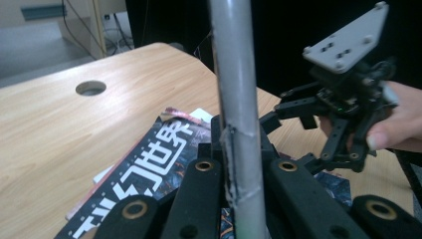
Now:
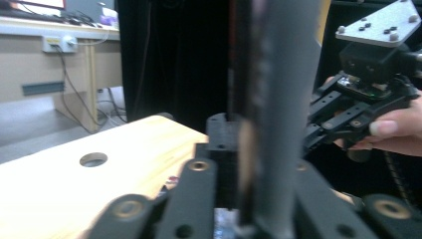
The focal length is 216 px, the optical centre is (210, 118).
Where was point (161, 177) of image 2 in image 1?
[160, 108]
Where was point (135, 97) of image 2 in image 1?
[143, 24]
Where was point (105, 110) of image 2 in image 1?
[113, 39]
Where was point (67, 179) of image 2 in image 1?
[64, 107]
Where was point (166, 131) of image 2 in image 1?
[169, 61]
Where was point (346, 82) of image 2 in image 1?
moved
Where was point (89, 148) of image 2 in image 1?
[86, 76]
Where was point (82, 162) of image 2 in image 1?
[79, 91]
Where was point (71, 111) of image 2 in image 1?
[78, 39]
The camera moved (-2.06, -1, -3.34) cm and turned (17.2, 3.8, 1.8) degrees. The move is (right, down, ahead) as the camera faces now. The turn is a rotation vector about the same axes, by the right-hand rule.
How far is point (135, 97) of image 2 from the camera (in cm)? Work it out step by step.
In image 1: (143, 24)
Lens distortion: small
With the camera's turn undone = (143, 24) rotated by (-17.2, -3.8, -1.8) degrees = (131, 95)
Parallax in x = 131 - 135 = -4 px, too small to triangulate
Depth by eye ≈ 147.7 cm
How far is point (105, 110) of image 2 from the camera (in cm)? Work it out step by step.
In image 1: (113, 39)
Lens distortion: small
With the camera's turn undone = (113, 39) rotated by (-17.2, -3.8, -1.8) degrees = (100, 109)
Parallax in x = 100 - 105 = -5 px, too small to triangulate
Depth by eye ≈ 187.9 cm
